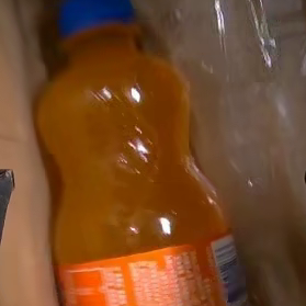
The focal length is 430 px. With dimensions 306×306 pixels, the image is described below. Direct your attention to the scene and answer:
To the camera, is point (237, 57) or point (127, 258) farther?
point (237, 57)

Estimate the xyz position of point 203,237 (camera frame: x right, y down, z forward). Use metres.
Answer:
(0.016, 0.027, 0.142)

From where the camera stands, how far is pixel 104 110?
5.88 inches

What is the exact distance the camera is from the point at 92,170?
0.15 metres

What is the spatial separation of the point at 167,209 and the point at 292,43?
0.269ft

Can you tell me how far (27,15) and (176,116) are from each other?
0.239 feet

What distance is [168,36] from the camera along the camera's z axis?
7.08 inches

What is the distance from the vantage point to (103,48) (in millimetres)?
159

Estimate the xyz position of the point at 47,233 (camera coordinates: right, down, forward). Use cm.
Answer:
(-3.8, 2.9, 15.5)

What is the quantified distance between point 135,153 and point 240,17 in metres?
0.07

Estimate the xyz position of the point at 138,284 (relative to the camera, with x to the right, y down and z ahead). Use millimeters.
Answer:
(-4, 41, 135)

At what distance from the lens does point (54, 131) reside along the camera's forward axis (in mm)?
154

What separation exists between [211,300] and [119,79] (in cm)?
7.9

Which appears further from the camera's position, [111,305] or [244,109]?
[244,109]

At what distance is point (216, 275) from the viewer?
0.462ft

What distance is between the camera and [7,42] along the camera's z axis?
0.16m

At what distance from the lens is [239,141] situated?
0.17 meters

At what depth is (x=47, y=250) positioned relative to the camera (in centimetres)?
15.4

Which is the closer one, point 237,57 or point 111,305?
point 111,305

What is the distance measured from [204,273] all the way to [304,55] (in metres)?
0.09
